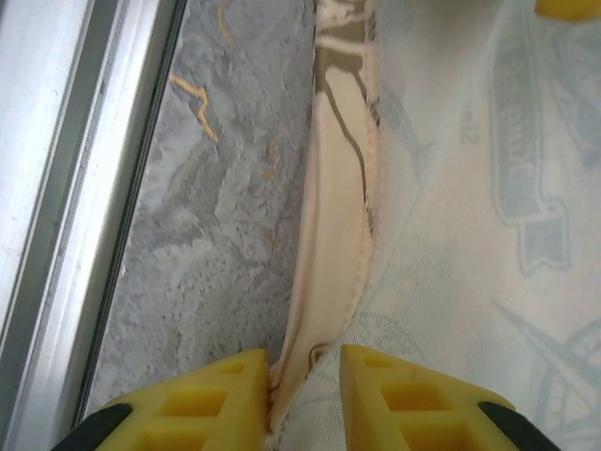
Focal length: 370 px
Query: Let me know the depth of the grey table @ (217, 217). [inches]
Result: 4.2 inches.
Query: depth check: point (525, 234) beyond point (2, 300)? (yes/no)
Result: Yes.
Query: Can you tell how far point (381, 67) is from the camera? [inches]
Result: 4.4 inches.
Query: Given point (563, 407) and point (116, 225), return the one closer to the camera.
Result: Point (116, 225).
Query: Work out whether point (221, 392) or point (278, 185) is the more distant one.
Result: Point (278, 185).
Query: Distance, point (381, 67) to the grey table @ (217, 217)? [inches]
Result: 2.7 inches.
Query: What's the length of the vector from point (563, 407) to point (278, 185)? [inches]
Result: 4.9 inches.
